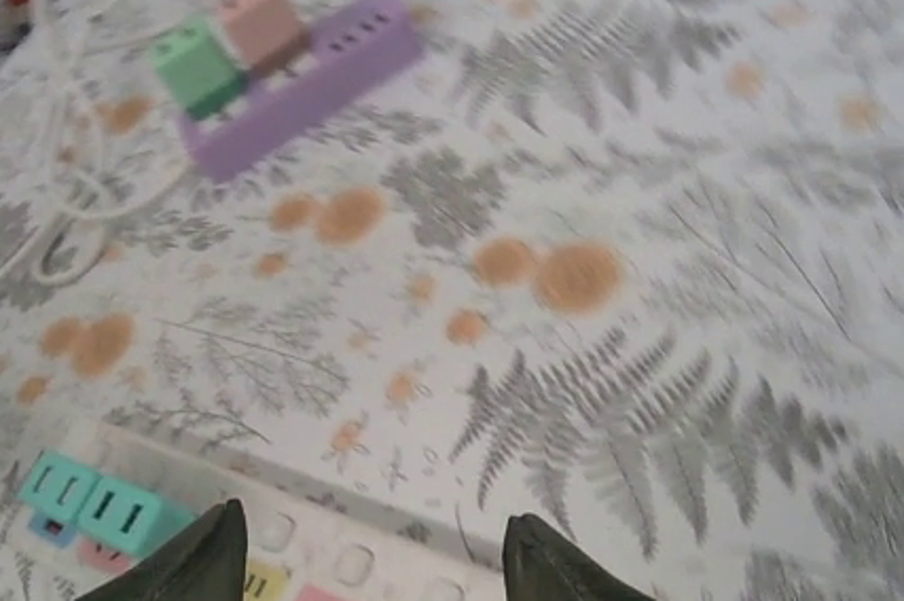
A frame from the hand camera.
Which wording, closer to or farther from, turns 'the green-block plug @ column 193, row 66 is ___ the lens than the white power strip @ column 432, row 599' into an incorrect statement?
closer to
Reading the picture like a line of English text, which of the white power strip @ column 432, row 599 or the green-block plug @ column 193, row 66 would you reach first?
the green-block plug
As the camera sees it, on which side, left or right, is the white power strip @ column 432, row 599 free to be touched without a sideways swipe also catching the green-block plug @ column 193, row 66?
right
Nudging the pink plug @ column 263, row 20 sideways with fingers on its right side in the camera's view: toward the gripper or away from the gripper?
away from the gripper
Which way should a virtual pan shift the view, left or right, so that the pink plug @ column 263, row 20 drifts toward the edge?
right
